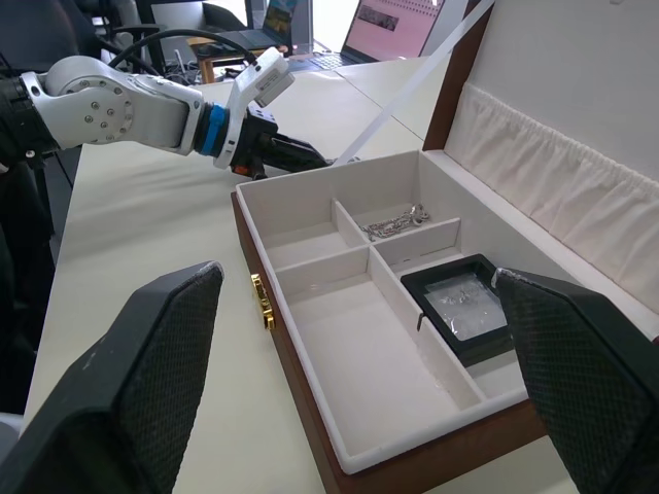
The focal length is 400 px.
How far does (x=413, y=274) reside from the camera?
276 mm

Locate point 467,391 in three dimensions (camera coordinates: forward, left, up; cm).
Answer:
(21.2, -7.3, -7.6)

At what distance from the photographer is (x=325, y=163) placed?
41.0 cm

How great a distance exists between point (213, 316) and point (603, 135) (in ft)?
0.787

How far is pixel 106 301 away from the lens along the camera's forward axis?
0.296 meters

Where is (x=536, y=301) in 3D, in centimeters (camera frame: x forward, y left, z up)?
(8.4, -4.4, -1.1)

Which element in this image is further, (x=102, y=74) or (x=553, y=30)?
(x=102, y=74)

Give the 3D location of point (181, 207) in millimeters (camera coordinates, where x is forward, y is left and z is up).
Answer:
(386, 143, 38)

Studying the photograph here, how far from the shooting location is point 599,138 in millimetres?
229

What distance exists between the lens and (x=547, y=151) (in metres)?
0.260

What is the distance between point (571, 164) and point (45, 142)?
1.240 ft

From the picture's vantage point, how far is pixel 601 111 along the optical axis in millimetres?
227

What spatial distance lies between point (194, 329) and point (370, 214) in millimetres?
290

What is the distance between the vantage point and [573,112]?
0.242m

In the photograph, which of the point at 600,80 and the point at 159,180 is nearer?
the point at 600,80

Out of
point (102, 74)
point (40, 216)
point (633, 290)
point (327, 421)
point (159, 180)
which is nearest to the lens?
point (327, 421)

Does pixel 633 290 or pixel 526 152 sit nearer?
pixel 633 290

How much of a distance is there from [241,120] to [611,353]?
1.129 ft

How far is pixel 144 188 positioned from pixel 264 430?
29.6 centimetres

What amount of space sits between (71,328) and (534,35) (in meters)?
0.369

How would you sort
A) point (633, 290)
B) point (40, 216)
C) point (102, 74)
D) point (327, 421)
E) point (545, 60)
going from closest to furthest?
point (327, 421)
point (633, 290)
point (545, 60)
point (102, 74)
point (40, 216)

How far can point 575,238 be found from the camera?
25.0 centimetres

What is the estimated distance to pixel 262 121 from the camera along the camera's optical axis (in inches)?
14.53
